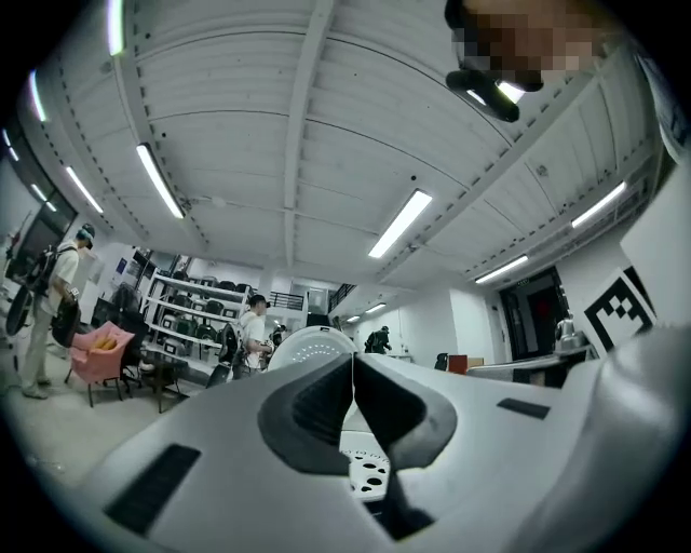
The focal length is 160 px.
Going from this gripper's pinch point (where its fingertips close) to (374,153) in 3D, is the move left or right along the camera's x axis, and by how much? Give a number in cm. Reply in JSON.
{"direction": "right", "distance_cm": 23.5}

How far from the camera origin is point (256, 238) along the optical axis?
264.3 centimetres

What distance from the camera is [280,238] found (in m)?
2.66

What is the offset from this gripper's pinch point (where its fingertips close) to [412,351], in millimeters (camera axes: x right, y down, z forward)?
(1564, 1851, 3568)

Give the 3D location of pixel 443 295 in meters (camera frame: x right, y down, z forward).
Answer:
(2.038, 0.447, 3.253)

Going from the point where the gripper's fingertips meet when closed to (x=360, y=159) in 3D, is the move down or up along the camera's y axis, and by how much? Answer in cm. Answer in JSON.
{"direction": "up", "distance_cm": 123.2}

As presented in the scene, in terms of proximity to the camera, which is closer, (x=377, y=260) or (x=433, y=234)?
(x=433, y=234)

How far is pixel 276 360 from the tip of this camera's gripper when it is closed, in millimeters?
299

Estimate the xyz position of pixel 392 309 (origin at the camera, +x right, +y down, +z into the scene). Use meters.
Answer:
(1.313, 1.058, 4.837)

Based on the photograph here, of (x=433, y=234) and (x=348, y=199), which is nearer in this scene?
(x=348, y=199)

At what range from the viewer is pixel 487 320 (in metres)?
3.19

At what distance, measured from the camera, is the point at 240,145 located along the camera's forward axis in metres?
1.23

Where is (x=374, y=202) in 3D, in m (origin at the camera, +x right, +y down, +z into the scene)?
(0.313, -0.923, 1.961)

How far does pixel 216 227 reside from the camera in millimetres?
2322

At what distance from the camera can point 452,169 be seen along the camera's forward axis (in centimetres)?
141.6

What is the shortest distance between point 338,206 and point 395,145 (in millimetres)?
1025

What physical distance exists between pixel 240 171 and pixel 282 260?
6.395 ft

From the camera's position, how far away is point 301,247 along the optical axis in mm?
2913

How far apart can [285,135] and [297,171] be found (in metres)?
0.38

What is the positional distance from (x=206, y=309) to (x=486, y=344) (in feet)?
18.20

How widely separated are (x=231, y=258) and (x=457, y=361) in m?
4.75

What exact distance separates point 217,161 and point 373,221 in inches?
84.41

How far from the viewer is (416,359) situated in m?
3.50

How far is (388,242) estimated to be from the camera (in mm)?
2009

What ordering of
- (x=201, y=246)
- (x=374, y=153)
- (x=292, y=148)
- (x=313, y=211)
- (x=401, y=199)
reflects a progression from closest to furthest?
(x=292, y=148) < (x=374, y=153) < (x=401, y=199) < (x=313, y=211) < (x=201, y=246)

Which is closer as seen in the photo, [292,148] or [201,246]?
[292,148]

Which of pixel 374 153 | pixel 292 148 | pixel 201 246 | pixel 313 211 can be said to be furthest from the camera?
pixel 201 246
